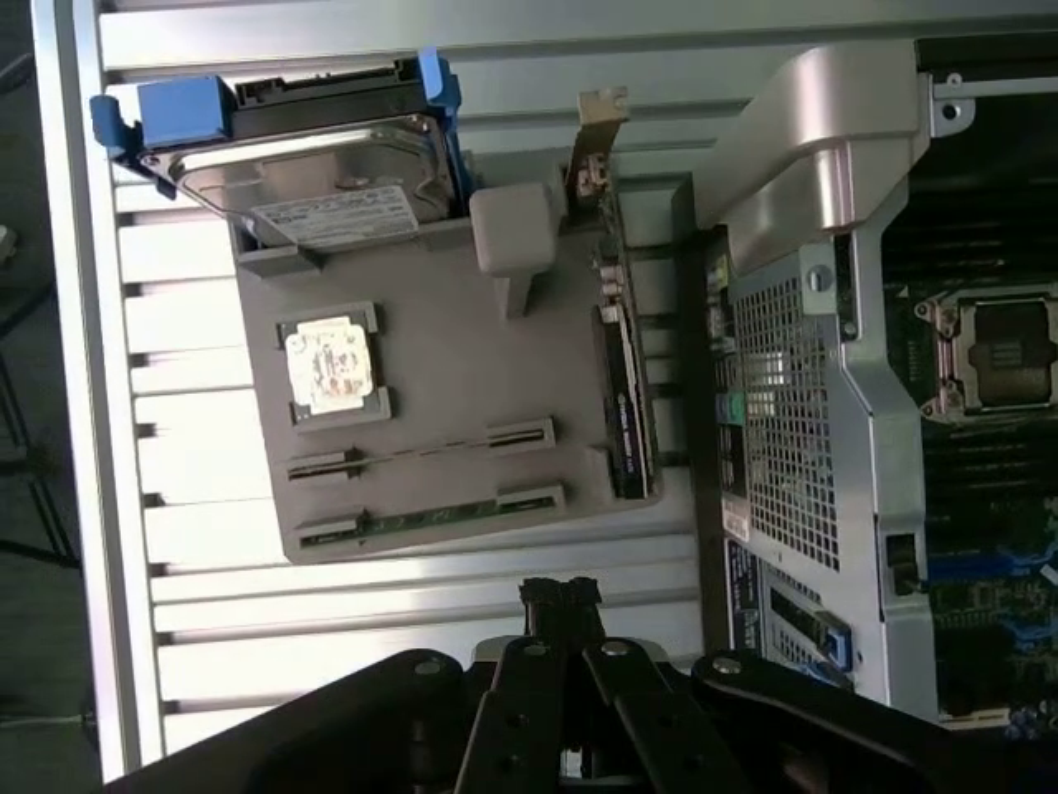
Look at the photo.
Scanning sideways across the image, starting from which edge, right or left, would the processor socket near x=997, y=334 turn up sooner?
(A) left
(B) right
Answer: B
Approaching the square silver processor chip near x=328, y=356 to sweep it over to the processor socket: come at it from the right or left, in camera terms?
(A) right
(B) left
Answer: B
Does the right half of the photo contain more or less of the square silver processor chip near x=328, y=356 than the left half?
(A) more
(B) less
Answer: B
